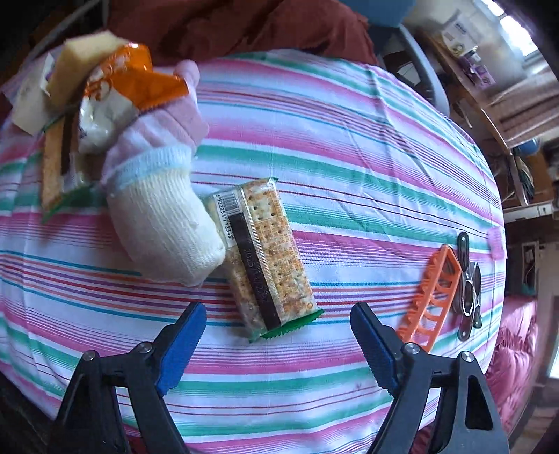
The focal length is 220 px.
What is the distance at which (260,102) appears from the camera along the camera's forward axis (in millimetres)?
165

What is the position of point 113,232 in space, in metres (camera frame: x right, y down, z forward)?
(-0.120, -0.006, 0.126)

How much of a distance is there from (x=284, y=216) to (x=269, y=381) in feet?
0.418

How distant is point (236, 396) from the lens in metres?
0.137

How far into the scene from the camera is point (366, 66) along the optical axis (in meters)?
0.201

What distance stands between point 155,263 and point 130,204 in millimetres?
34

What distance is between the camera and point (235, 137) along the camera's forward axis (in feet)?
0.514

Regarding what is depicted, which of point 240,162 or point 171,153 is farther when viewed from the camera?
point 240,162

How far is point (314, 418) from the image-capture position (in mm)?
147

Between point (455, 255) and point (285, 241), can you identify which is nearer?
point (285, 241)

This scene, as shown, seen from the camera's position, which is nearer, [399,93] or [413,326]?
[413,326]

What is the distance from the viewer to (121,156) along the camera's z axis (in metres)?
0.095

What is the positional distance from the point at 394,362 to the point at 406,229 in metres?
0.166

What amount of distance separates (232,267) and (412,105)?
0.328 m

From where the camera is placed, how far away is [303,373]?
151mm

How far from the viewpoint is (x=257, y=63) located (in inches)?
6.67

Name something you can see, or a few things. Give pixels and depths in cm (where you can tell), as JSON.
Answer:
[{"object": "orange snack bag", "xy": [136, 77]}, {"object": "cracker pack", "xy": [267, 251], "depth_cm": 13.8}, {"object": "sponge", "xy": [84, 63]}]

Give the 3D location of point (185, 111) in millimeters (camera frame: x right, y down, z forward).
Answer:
(-58, -83, 110)
